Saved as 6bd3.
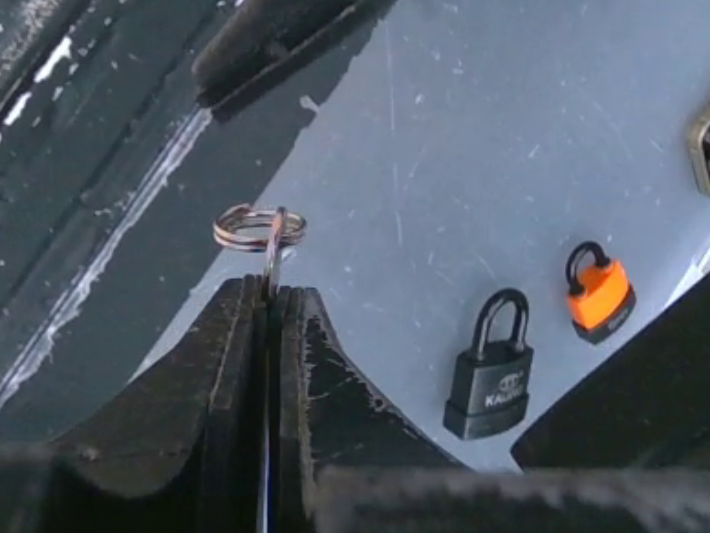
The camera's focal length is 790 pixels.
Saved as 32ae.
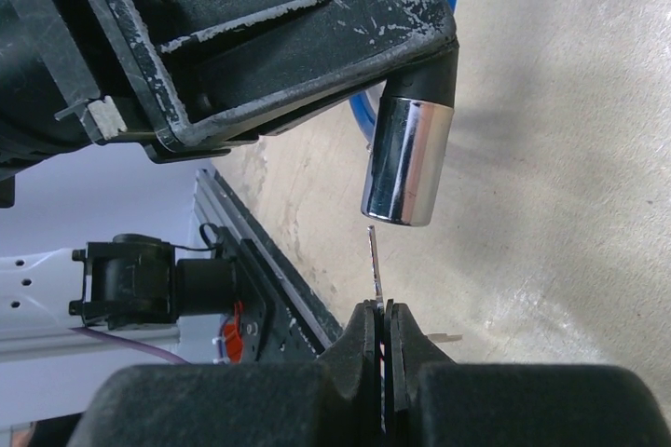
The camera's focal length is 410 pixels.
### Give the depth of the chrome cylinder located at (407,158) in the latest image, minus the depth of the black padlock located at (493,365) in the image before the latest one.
-13.3 in

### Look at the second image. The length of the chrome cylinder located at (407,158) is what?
~1.5 in

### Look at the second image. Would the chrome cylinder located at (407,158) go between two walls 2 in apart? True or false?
true

